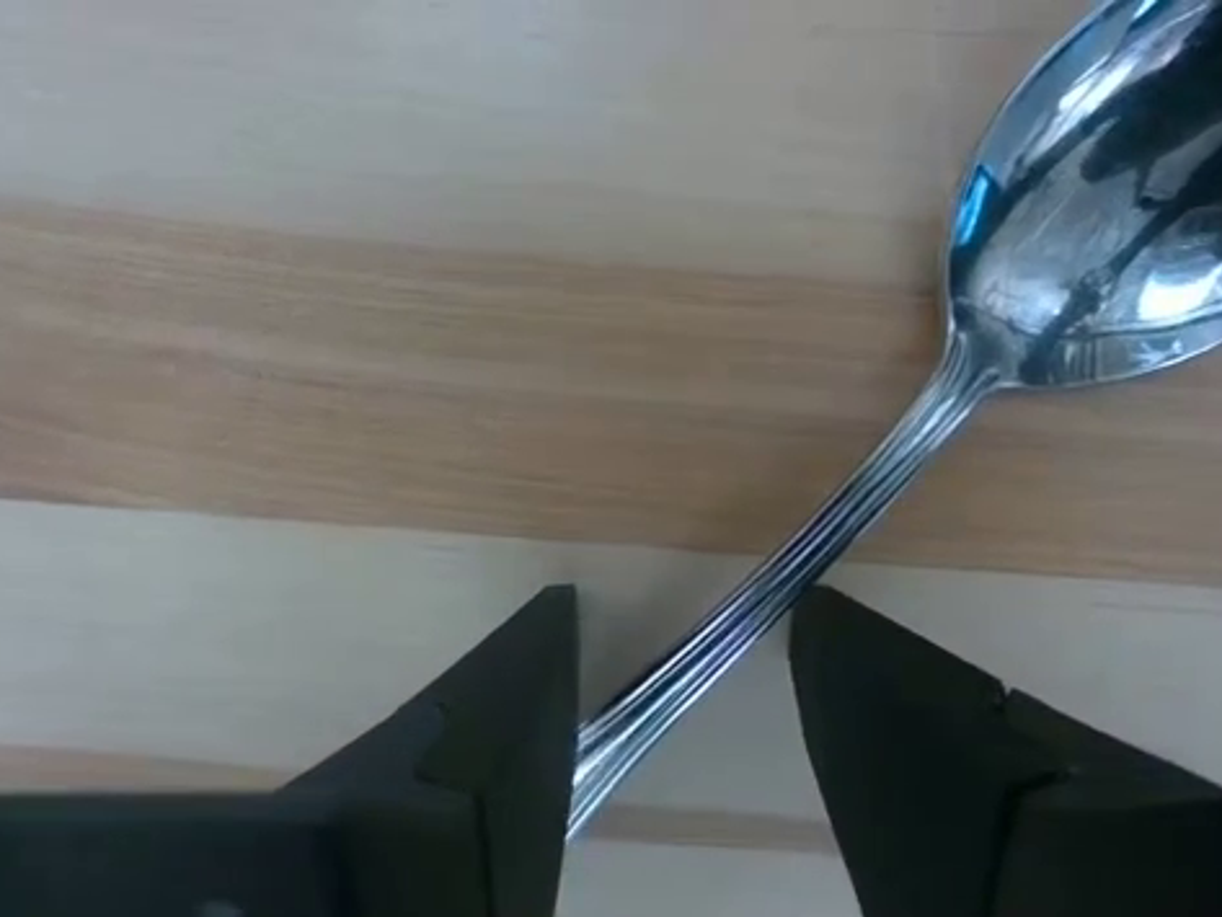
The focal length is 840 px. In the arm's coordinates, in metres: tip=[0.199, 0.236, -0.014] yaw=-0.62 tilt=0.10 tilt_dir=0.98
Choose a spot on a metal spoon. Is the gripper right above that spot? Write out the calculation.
Metal spoon: at (1122, 205)
Going straight down, the gripper lands at: (683, 591)
Offset right in the picture ≈ 0.048 m
Offset up in the picture ≈ 0.050 m
Picture right, in the arm's axes = (cos(yaw), sin(yaw)) = (cos(-0.62), sin(-0.62)) = (0.814, -0.581)
Picture up, in the arm's axes = (-sin(yaw), cos(yaw)) = (0.581, 0.814)
Move = offset right × picture right + offset up × picture up = 0.048 × (0.814, -0.581) + 0.050 × (0.581, 0.814) = (0.068, 0.013) m
Goal = tip + move = (0.199, 0.236) + (0.068, 0.013) = (0.267, 0.249) m
Distance to move = √(0.068² + 0.013²) = 0.069 m
Lined up (within 0.02 m)? 0.069 ≥ 0.02, so no
